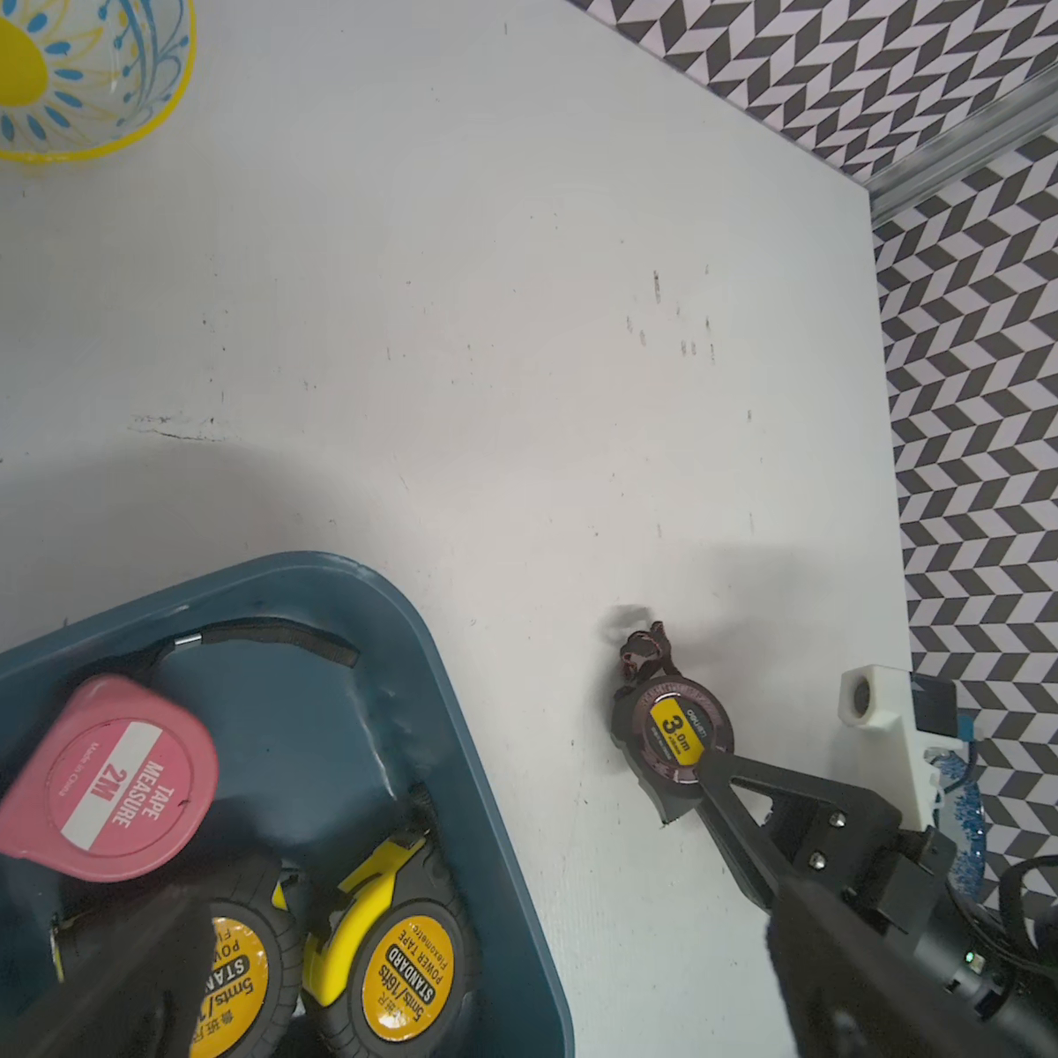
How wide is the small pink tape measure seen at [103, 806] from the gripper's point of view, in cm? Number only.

5.7

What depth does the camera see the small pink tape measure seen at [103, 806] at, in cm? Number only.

19.5

